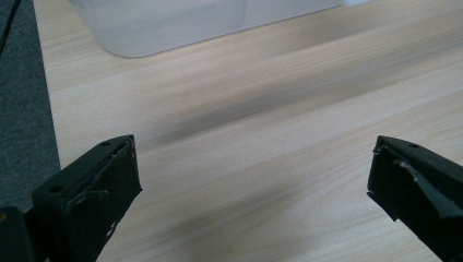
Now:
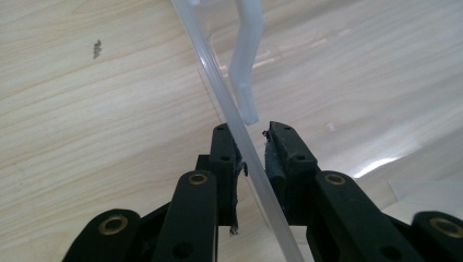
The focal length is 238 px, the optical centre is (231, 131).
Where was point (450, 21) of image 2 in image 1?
out of view
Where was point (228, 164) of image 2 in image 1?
on the gripper
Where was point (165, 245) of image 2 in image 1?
on the gripper
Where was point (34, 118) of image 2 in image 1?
out of view
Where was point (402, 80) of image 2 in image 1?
out of view
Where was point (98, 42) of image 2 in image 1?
out of view
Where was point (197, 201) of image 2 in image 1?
on the gripper
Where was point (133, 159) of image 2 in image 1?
out of view
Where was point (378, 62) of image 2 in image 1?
out of view
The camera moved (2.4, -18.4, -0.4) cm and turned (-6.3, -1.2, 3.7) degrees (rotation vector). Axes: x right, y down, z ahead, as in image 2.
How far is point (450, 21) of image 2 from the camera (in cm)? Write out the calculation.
Same point in image 1: out of view, so can't triangulate
Depth by eye ≈ 20.1 cm
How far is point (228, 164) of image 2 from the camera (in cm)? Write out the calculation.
Same point in image 1: it moves with the camera, so can't triangulate
Depth by eye ≈ 7.9 cm
